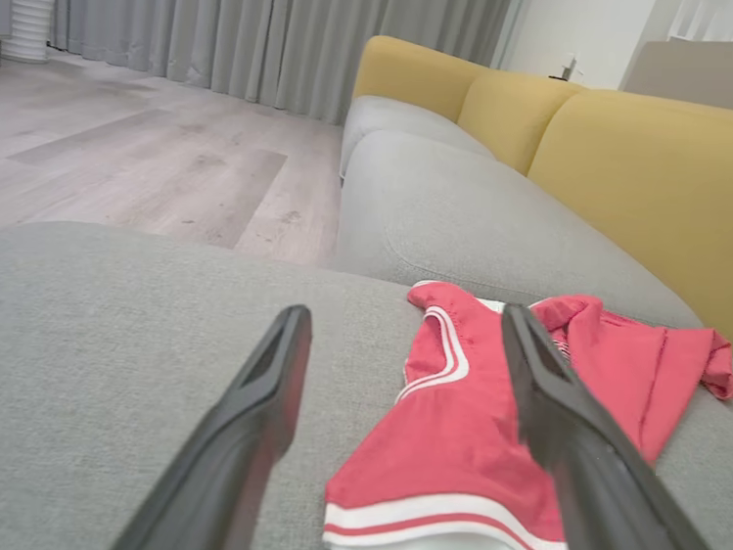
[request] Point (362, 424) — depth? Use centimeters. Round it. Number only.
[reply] 26
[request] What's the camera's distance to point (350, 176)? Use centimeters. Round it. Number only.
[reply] 130
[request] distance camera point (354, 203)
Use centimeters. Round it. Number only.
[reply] 103
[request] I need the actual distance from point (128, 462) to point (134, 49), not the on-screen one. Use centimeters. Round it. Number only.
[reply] 381
